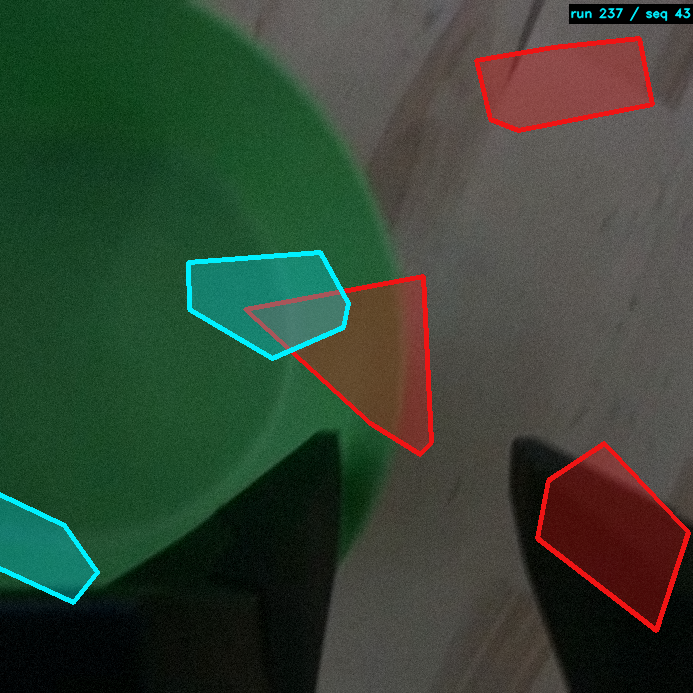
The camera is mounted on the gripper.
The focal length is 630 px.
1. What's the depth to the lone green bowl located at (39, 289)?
About 5.0 in.
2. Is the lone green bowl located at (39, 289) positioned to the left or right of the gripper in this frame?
Left.
